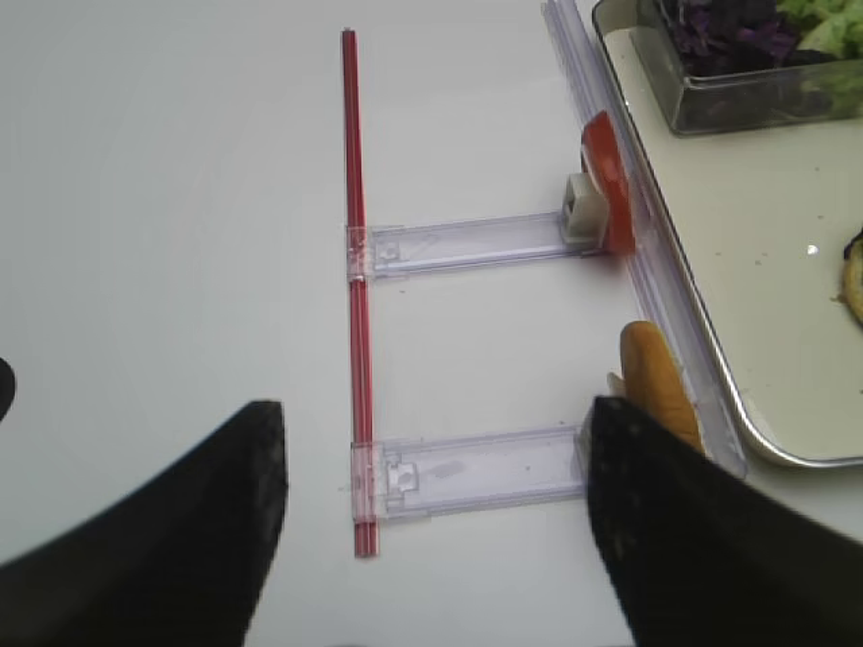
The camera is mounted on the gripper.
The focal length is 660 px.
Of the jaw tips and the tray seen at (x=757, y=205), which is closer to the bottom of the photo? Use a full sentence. The jaw tips are closer to the bottom edge than the tray seen at (x=757, y=205).
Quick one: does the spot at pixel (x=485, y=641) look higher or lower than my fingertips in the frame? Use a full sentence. The spot at pixel (x=485, y=641) is lower in the frame.
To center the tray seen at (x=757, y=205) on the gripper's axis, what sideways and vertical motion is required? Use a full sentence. The alignment correction needed for the tray seen at (x=757, y=205) in the end effector's frame is 19.9 cm to the right and 2.8 cm down.
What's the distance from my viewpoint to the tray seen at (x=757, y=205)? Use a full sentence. Measured from the camera, the tray seen at (x=757, y=205) is 40.4 cm away.
